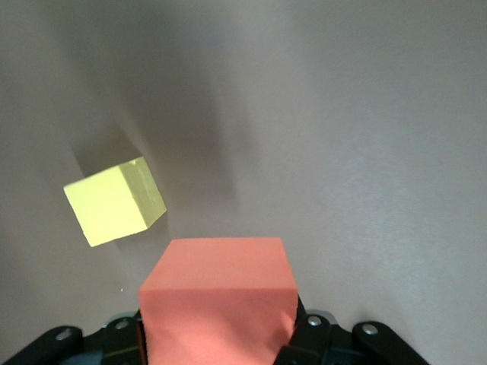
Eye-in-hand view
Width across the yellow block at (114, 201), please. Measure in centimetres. It measures about 8.0cm.
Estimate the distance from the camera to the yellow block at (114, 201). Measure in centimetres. Depth: 26.0cm.
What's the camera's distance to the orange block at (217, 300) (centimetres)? Close to 10.6cm.
